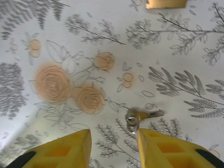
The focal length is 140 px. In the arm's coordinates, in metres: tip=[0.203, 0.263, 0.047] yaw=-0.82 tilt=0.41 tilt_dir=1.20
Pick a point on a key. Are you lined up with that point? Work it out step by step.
Key: at (140, 116)
Spot straight below the gripper: (121, 119)
Offset right in the picture ≈ 0.018 m
Offset up in the picture ≈ 0.003 m
Picture right, in the arm's axes = (cos(yaw), sin(yaw)) = (cos(-0.82), sin(-0.82)) = (0.682, -0.731)
Picture up, in the arm's axes = (-sin(yaw), cos(yaw)) = (0.731, 0.682)
Move = offset right × picture right + offset up × picture up = 0.018 × (0.682, -0.731) + 0.003 × (0.731, 0.682) = (0.014, -0.011) m
Goal = tip + move = (0.203, 0.263) + (0.014, -0.011) = (0.217, 0.252) m
Length of the move = √(0.014² + (-0.011)²) = 0.018 m
Lined up (within 0.02 m)? 0.018 < 0.02, so yes
